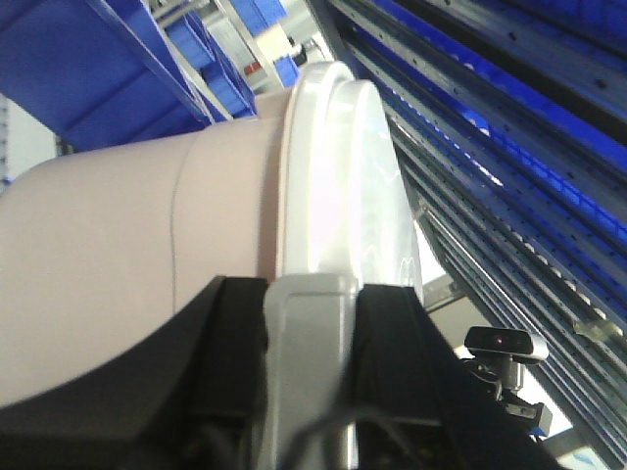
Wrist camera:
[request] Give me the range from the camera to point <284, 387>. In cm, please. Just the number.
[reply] 10.2
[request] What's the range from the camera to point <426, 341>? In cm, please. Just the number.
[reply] 9.2
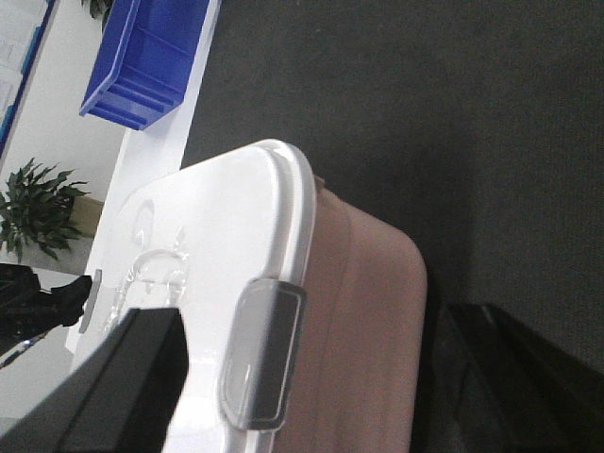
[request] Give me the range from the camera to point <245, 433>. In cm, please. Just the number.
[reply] 19.7
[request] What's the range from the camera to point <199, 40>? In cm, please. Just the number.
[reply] 94.5
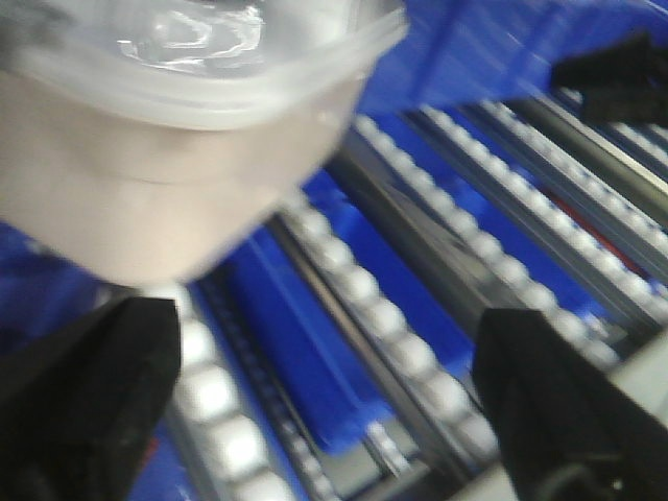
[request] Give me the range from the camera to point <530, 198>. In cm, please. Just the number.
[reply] 73.2
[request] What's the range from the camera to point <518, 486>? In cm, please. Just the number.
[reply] 9.8
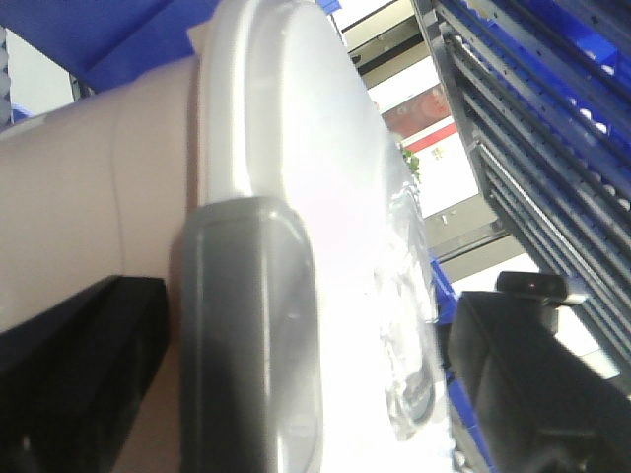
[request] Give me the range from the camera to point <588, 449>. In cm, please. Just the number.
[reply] 6.7
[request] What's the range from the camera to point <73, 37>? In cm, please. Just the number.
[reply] 39.2
